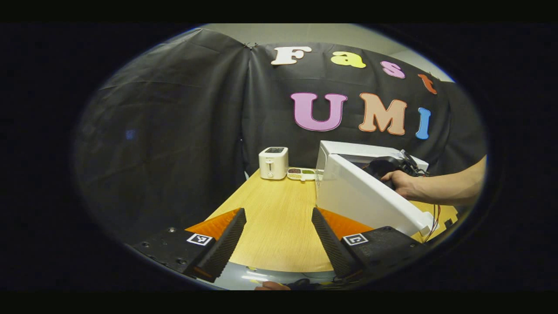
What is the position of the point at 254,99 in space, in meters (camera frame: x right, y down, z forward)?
(-0.148, -0.417, 0.759)

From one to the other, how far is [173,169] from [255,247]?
1.512 ft

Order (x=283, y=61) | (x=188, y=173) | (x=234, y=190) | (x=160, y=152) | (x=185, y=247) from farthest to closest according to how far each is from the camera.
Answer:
(x=234, y=190), (x=283, y=61), (x=188, y=173), (x=160, y=152), (x=185, y=247)

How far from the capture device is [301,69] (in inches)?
25.20

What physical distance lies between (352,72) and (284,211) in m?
0.867

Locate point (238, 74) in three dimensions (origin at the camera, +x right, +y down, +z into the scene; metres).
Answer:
(-0.233, -0.561, 0.642)

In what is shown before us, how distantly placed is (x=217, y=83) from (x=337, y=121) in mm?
679

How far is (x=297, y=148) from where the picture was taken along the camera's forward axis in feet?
2.742

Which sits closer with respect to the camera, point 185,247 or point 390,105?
point 185,247

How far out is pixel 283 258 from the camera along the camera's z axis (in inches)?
9.12

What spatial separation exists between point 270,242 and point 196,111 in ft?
2.022

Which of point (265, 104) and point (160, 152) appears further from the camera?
point (265, 104)

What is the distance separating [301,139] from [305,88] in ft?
1.134

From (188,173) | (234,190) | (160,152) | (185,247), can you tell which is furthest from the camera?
(234,190)

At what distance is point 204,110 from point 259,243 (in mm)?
622

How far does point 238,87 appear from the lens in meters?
0.678

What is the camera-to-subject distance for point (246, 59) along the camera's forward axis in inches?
25.27

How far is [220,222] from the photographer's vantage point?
10.3 cm

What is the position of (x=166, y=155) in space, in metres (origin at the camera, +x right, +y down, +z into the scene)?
(-0.434, -0.022, 0.407)

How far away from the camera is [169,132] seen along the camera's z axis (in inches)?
15.89

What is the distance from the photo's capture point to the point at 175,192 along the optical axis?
0.464 meters

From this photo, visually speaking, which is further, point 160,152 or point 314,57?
point 314,57

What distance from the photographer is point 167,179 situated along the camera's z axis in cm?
42.3
